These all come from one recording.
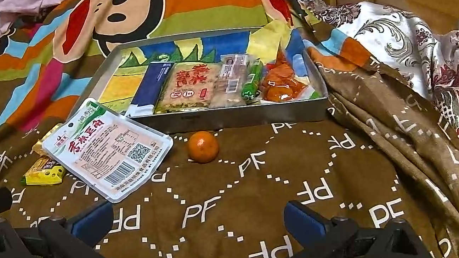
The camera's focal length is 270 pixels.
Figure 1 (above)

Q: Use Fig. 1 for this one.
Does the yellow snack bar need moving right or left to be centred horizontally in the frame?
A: right
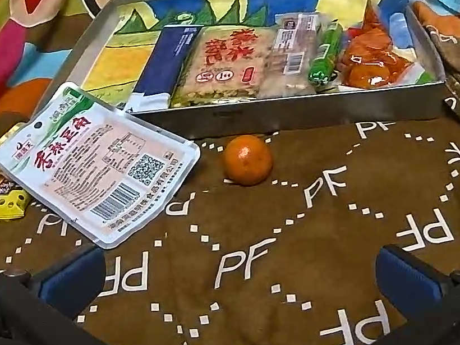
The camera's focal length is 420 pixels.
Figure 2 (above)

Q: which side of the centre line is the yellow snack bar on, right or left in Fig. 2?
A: left
